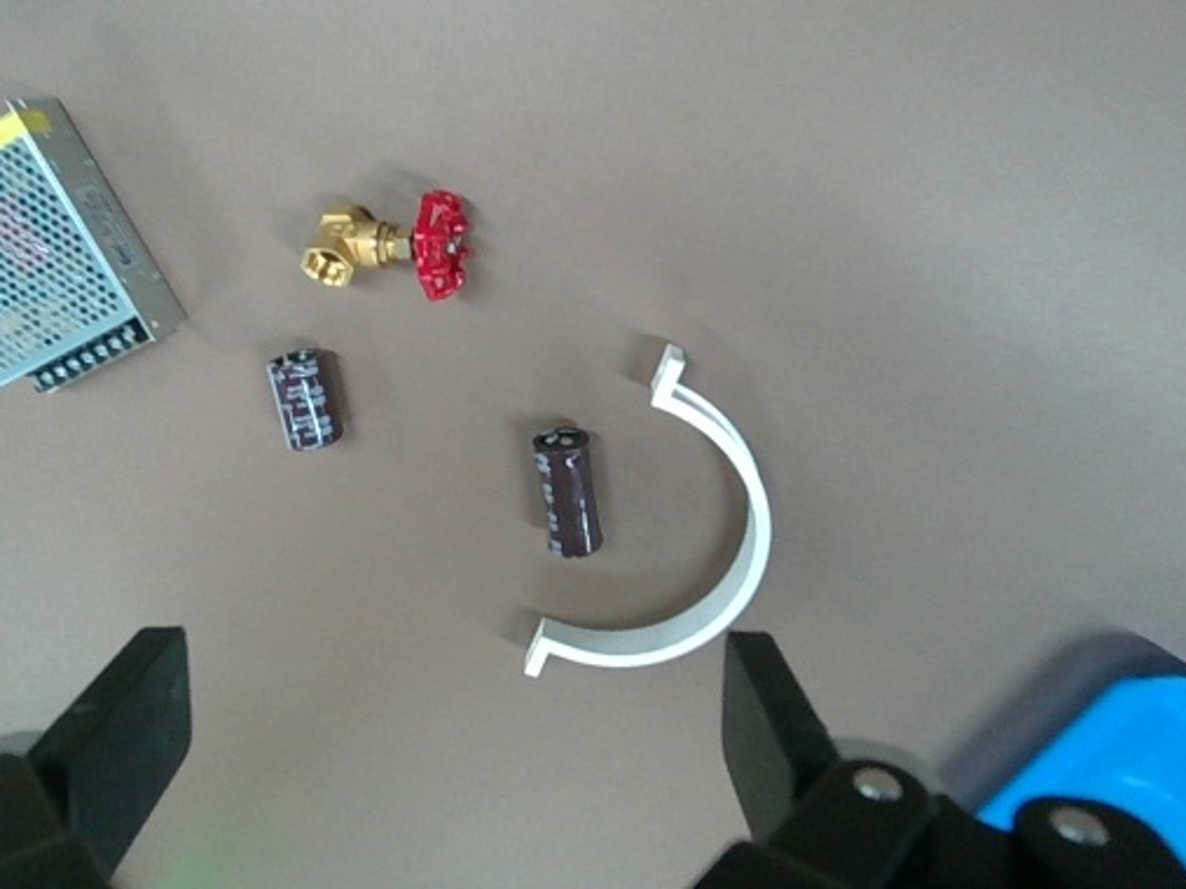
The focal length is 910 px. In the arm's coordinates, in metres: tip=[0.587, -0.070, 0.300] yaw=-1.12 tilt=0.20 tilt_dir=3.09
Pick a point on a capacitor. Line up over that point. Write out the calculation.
Capacitor: pixel (560, 450)
Where the gripper would land: (551, 300)
Error right in the picture ≈ 0.005 m
Error up in the picture ≈ -0.071 m
Picture right, in the arm's axes = (cos(yaw), sin(yaw)) = (cos(-1.12), sin(-1.12)) = (0.436, -0.900)
Picture up, in the arm's axes = (-sin(yaw), cos(yaw)) = (0.900, 0.436)
Move = error right × picture right + error up × picture up = 0.005 × (0.436, -0.900) + (-0.071) × (0.900, 0.436) = (-0.062, -0.035) m
Goal = tip + move = (0.587, -0.070) + (-0.062, -0.035) = (0.525, -0.105) m
Distance to move = √((-0.062)² + (-0.035)²) = 0.071 m
Already lined up (within 0.02 m)? 0.071 ≥ 0.02, so no
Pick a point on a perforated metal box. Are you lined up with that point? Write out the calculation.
Perforated metal box: pixel (8, 228)
Where the gripper would land: (551, 300)
Error right in the picture ≈ -0.262 m
Error up in the picture ≈ 0.044 m
Picture right, in the arm's axes = (cos(yaw), sin(yaw)) = (cos(-1.12), sin(-1.12)) = (0.436, -0.900)
Picture up, in the arm's axes = (-sin(yaw), cos(yaw)) = (0.900, 0.436)
Move = error right × picture right + error up × picture up = -0.262 × (0.436, -0.900) + 0.044 × (0.900, 0.436) = (-0.075, 0.255) m
Goal = tip + move = (0.587, -0.070) + (-0.075, 0.255) = (0.512, 0.185) m
Distance to move = √((-0.075)² + 0.255²) = 0.266 m
Lined up (within 0.02 m)? 0.266 ≥ 0.02, so no
